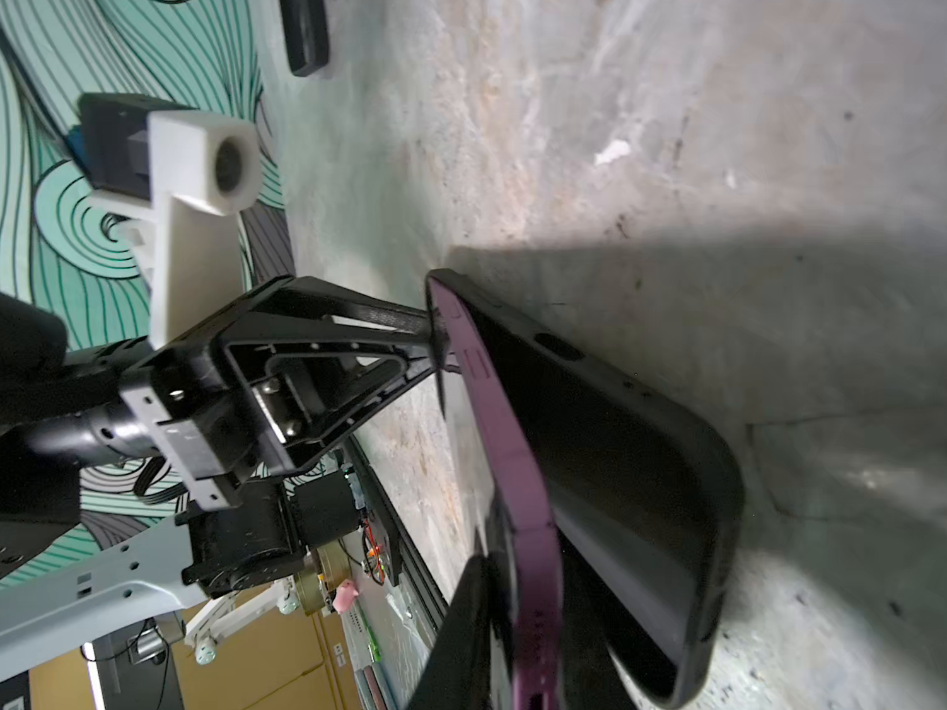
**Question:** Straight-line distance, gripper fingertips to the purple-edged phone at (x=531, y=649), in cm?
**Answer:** 2.7 centimetres

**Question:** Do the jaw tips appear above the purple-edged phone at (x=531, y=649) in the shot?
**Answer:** yes

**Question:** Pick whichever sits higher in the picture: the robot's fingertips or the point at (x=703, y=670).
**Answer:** the robot's fingertips

